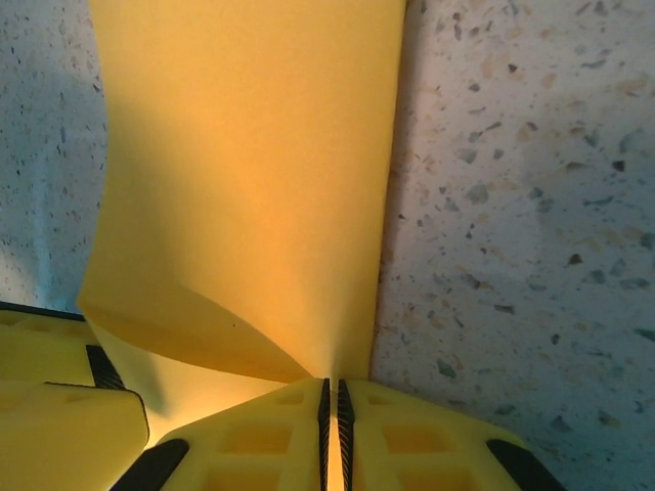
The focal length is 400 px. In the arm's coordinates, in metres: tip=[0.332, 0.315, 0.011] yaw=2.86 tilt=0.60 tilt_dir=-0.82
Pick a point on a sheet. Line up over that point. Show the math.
Sheet: at (256, 153)
Going straight down, the gripper lands at: (335, 397)
Gap right in the picture ~ -0.018 m
Gap up in the picture ~ 0.056 m
Picture right, in the arm's axes = (cos(yaw), sin(yaw)) = (cos(2.86), sin(2.86)) = (-0.961, 0.278)
Picture up, in the arm's axes = (-sin(yaw), cos(yaw)) = (-0.278, -0.961)
Move = gap right * picture right + gap up * picture up = -0.018 * (-0.961, 0.278) + 0.056 * (-0.278, -0.961) = (0.002, -0.059) m
Goal = tip + move = (0.332, 0.315) + (0.002, -0.059) = (0.334, 0.256) m
Distance to move = sqrt(0.002**2 + (-0.059)**2) = 0.059 m
Already lined up (within 0.02 m)? 0.059 >= 0.02, so no
